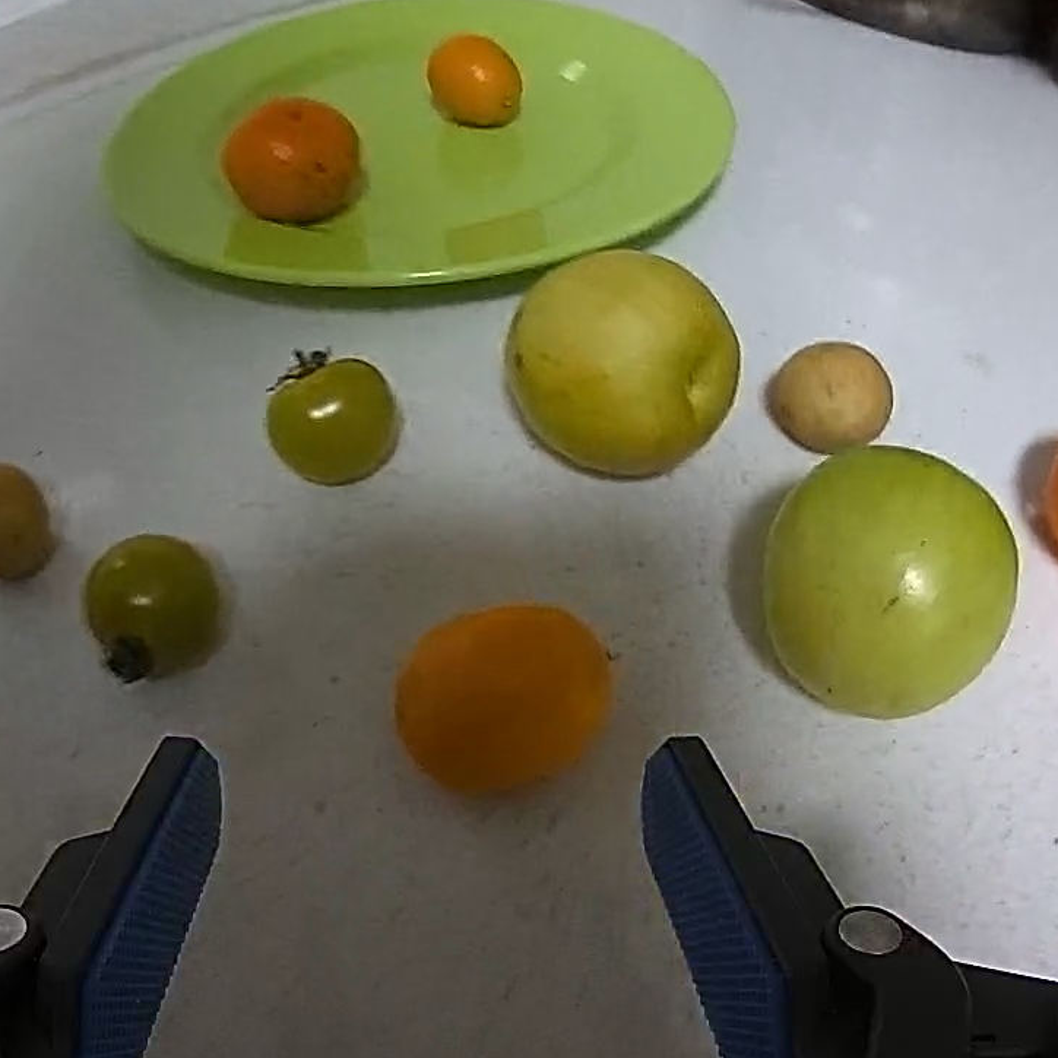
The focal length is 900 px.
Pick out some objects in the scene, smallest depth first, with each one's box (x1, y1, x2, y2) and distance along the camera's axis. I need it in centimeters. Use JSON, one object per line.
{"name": "green apple", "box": [764, 446, 1019, 719], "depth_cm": 13.5}
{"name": "orange fruit", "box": [395, 605, 612, 794], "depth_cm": 14.5}
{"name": "green tomato", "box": [82, 533, 221, 684], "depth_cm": 16.8}
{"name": "green apple", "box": [506, 250, 741, 476], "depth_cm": 17.7}
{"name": "small brown fruit", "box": [769, 342, 893, 454], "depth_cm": 19.2}
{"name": "green tomato", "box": [266, 352, 400, 485], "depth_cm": 19.7}
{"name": "orange fruit", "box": [221, 98, 359, 224], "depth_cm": 25.0}
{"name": "orange fruit", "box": [427, 34, 523, 129], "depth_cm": 29.0}

